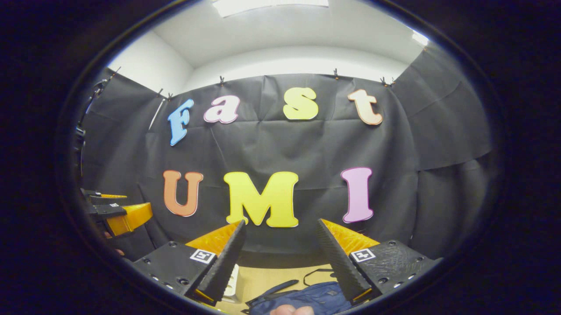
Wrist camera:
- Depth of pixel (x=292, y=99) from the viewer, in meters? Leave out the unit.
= 0.728
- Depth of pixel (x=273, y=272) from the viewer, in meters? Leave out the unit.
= 0.586
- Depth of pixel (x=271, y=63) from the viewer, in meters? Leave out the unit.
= 0.896
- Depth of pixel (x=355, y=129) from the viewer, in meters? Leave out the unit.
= 0.652
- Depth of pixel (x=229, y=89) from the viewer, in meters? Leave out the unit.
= 0.780
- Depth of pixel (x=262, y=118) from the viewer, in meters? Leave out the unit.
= 0.730
